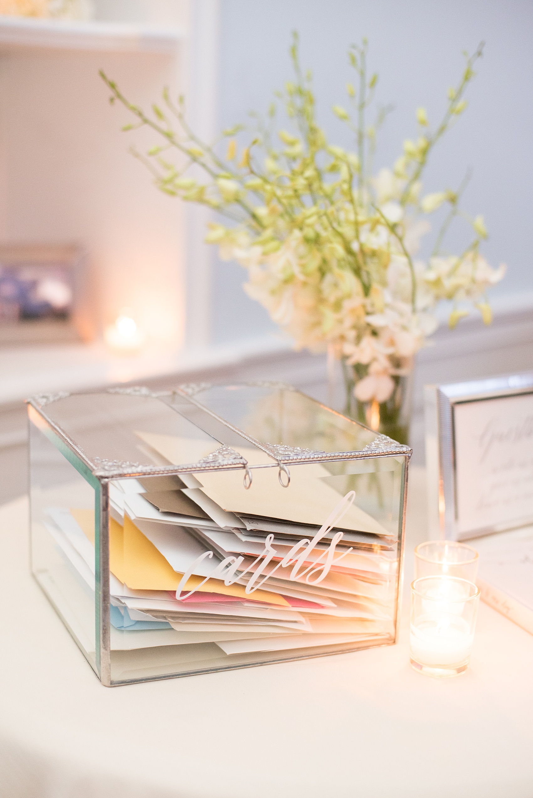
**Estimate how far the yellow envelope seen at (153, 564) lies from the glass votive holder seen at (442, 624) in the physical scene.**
About 8.7 inches

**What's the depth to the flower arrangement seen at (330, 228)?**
About 44.1 inches

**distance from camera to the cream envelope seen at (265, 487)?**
About 34.8 inches

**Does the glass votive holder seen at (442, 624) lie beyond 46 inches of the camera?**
No

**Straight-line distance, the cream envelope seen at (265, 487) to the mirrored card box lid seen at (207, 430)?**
About 3.6 inches

